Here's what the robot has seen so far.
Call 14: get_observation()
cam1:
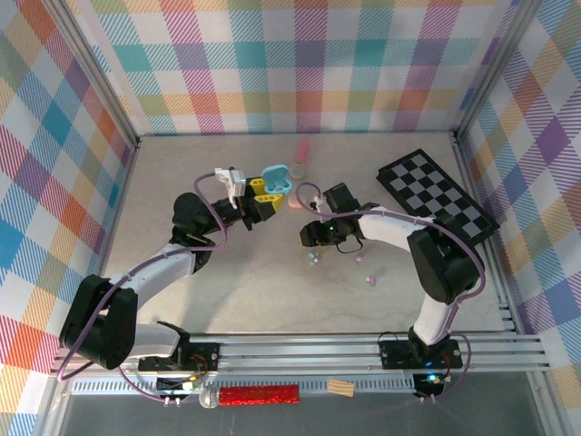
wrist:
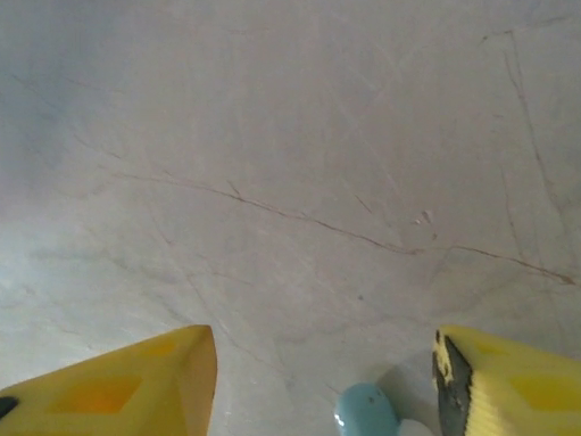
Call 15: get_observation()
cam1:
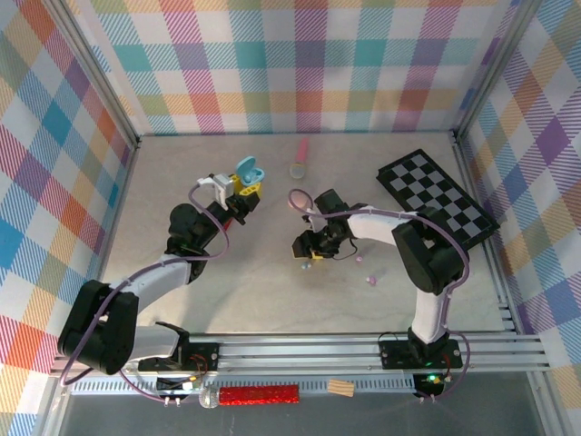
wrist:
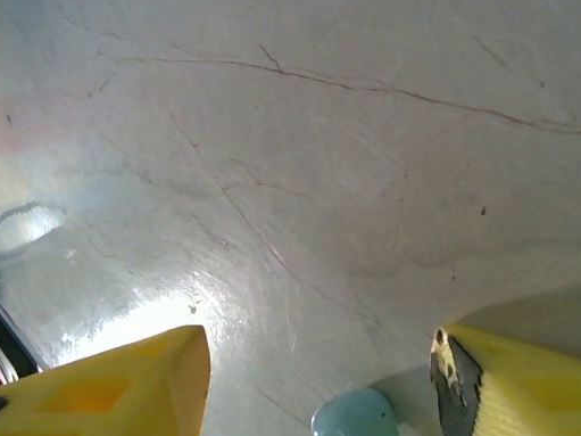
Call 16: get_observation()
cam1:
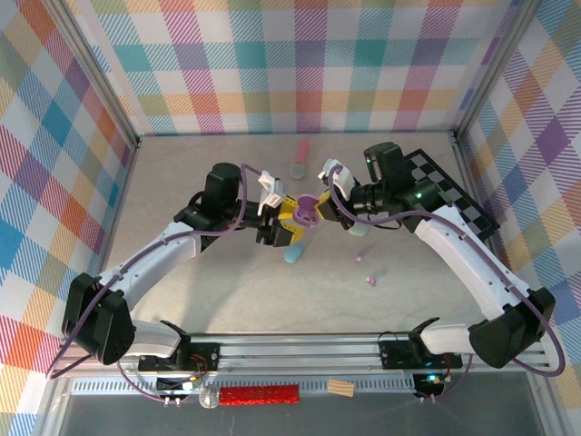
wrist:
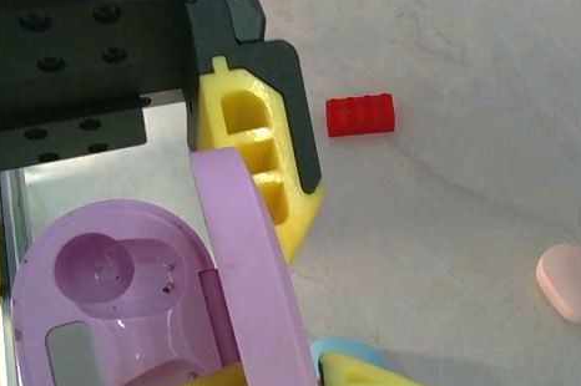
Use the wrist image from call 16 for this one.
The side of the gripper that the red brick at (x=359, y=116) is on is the right.
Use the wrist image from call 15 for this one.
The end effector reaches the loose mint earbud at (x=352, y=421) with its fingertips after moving one centimetre right, two centimetres down and zero centimetres back.
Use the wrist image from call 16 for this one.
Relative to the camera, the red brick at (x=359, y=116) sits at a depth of forty-six centimetres.
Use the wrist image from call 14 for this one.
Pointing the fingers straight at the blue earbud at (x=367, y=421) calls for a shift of one centimetre right and three centimetres down.
